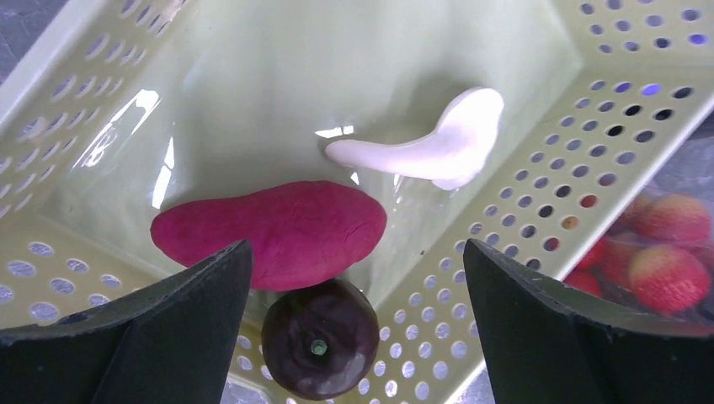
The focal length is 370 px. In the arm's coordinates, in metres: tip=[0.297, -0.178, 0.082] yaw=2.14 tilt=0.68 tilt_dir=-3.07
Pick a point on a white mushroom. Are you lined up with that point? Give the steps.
White mushroom: pixel (442, 157)
Where the gripper would land if lowered straight down: (335, 223)
Error right in the image ≈ 0.061 m
Error up in the image ≈ 0.028 m
Image right, in the arm's axes = (cos(yaw), sin(yaw)) = (cos(2.14), sin(2.14)) = (-0.539, 0.842)
Image up, in the arm's axes = (-sin(yaw), cos(yaw)) = (-0.842, -0.539)
Move = error right · image right + error up · image up = 0.061 · (-0.539, 0.842) + 0.028 · (-0.842, -0.539) = (-0.056, 0.036) m
New position = tip + move = (0.297, -0.178) + (-0.056, 0.036) = (0.241, -0.142) m
Length of the move = √((-0.056)² + 0.036²) = 0.067 m
Lined up (within 0.02 m)? 0.067 ≥ 0.02, so no
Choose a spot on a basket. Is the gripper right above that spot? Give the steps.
Basket: pixel (177, 100)
Where the gripper would land if lowered straight down: (335, 223)
Error right in the image ≈ -0.064 m
Error up in the image ≈ 0.059 m
Image right, in the arm's axes = (cos(yaw), sin(yaw)) = (cos(2.14), sin(2.14)) = (-0.539, 0.842)
Image up, in the arm's axes = (-sin(yaw), cos(yaw)) = (-0.842, -0.539)
Move = error right · image right + error up · image up = -0.064 · (-0.539, 0.842) + 0.059 · (-0.842, -0.539) = (-0.015, -0.086) m
New position = tip + move = (0.297, -0.178) + (-0.015, -0.086) = (0.282, -0.264) m
Length of the move = √((-0.015)² + (-0.086)²) = 0.087 m
Lined up (within 0.02 m)? 0.087 ≥ 0.02, so no
